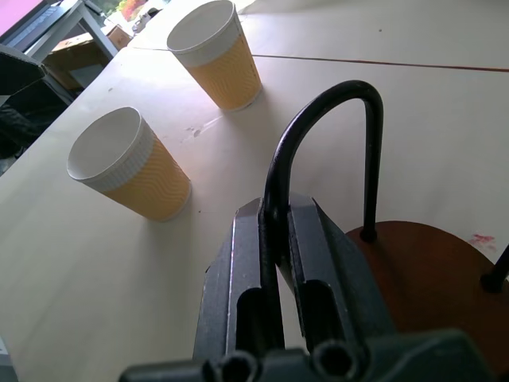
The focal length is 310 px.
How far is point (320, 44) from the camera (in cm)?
34.1
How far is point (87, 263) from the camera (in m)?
0.294
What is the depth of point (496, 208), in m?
0.182
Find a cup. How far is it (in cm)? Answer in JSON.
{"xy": [119, 158], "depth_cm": 22.2}
